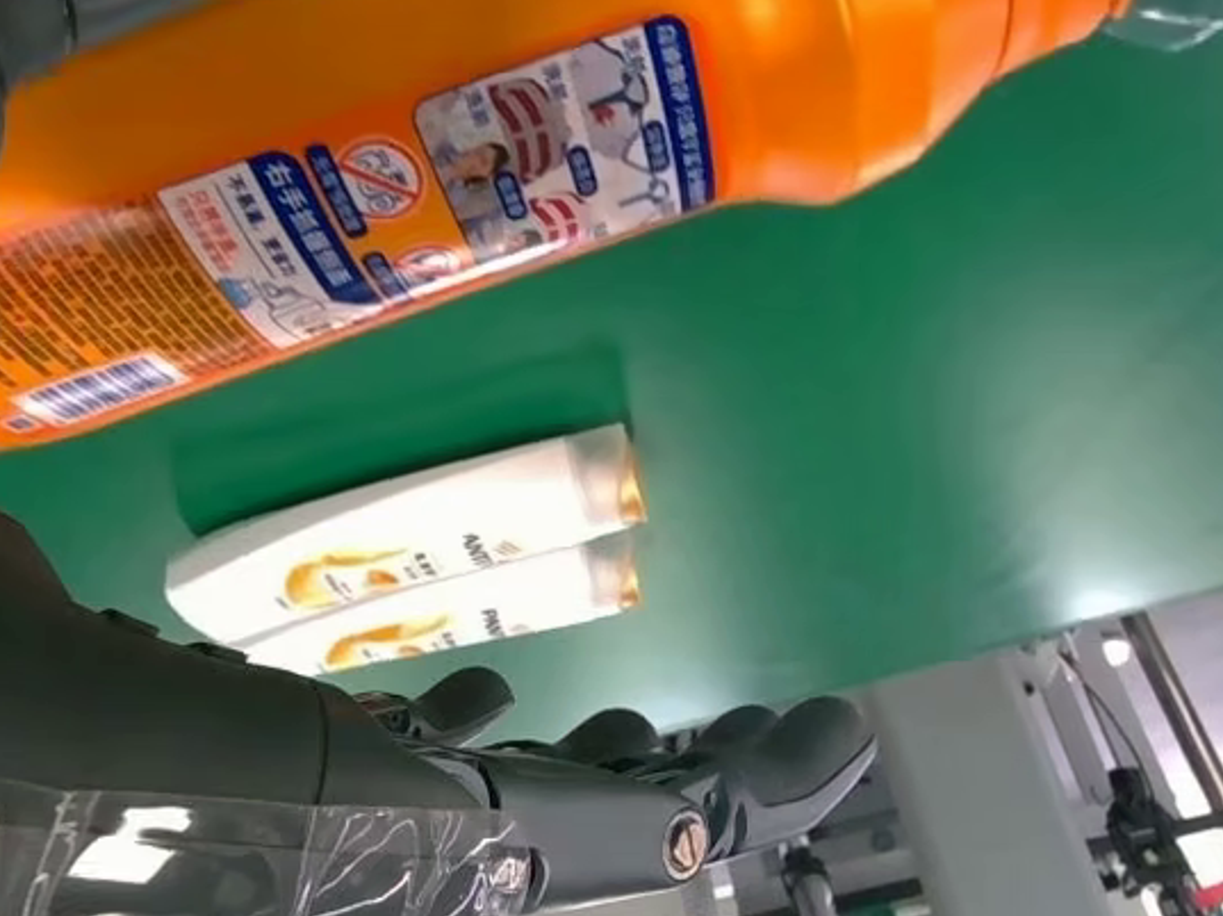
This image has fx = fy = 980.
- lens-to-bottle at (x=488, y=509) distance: 37.3 centimetres
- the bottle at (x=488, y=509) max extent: 18.9 centimetres
